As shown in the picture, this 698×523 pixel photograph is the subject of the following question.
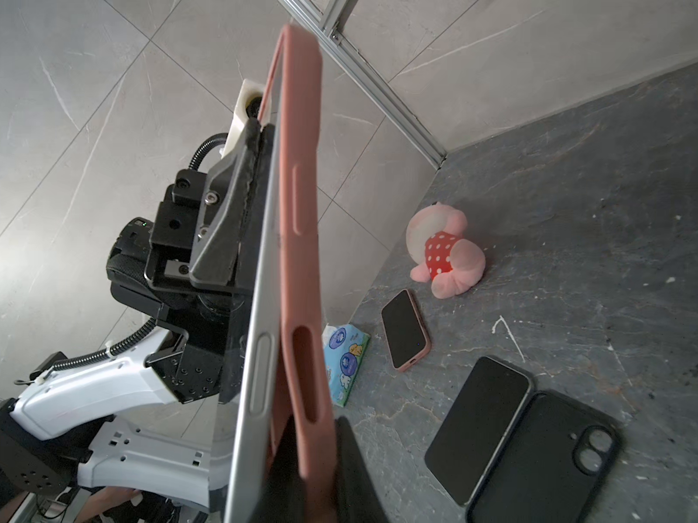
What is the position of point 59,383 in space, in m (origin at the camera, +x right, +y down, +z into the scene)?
(-0.299, 0.118, 0.273)

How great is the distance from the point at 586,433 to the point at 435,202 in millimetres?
494

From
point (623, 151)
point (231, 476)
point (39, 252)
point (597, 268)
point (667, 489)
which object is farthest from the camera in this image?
point (39, 252)

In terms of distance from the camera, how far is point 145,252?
0.21 m

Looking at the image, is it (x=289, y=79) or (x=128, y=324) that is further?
(x=128, y=324)

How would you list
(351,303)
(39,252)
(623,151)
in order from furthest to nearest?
(351,303)
(39,252)
(623,151)

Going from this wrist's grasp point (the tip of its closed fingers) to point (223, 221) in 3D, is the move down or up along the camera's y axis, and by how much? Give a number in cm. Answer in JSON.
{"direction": "up", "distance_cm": 6.7}

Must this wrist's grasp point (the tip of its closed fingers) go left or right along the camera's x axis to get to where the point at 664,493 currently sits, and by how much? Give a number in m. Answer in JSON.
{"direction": "right", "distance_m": 0.231}

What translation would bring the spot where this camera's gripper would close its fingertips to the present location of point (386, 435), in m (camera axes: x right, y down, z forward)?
(0.061, 0.188, 0.344)

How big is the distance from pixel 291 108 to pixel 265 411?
0.07 m

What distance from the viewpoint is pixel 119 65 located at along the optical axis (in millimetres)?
548

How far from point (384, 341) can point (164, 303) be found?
41.6 cm

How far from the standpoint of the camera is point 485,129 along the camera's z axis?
2.257 feet

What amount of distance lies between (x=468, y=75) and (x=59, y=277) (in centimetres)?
89.6

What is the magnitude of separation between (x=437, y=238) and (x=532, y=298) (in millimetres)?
156

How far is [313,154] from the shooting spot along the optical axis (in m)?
0.07

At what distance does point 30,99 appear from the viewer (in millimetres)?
494

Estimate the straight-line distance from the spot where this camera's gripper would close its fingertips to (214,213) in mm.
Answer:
110

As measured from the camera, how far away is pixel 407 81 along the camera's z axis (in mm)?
711

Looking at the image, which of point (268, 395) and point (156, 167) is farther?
point (156, 167)

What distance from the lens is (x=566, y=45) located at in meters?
0.49

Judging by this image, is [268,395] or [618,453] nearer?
[268,395]

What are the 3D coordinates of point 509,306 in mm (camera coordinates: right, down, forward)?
(208, 55, 407)

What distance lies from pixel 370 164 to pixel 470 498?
2.185ft

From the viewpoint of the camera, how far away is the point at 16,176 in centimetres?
49.1

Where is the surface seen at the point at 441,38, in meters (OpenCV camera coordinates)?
(0.174, -0.398, 0.582)

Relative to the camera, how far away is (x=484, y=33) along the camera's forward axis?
20.98 inches
